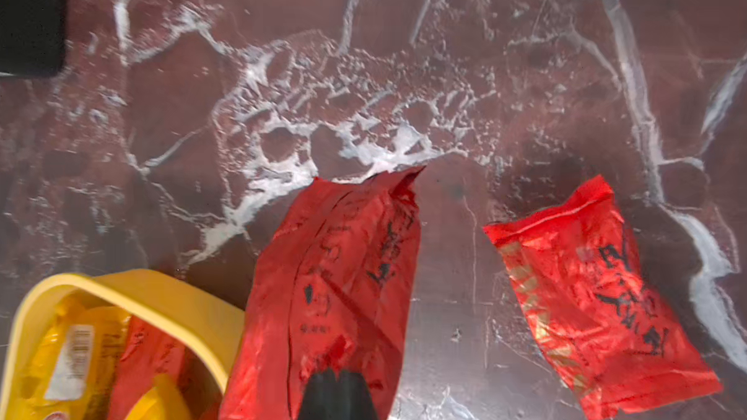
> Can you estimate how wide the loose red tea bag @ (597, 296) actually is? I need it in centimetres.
4.9
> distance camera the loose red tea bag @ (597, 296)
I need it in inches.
6.7
